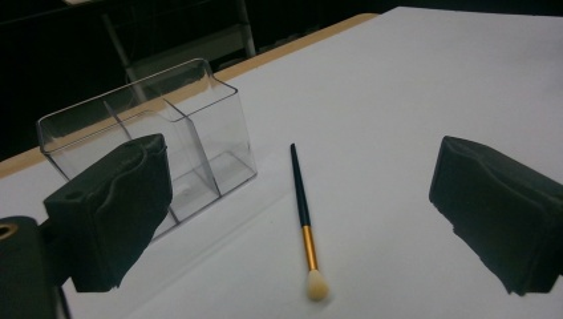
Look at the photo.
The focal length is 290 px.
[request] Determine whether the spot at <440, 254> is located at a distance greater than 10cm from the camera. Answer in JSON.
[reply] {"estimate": true}
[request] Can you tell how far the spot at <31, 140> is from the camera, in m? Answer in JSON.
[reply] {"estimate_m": 1.259}
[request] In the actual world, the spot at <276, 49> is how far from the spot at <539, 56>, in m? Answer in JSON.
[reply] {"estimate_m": 0.422}
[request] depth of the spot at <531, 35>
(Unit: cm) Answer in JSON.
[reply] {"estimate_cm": 44.7}
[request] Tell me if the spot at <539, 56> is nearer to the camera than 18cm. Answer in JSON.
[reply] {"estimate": false}
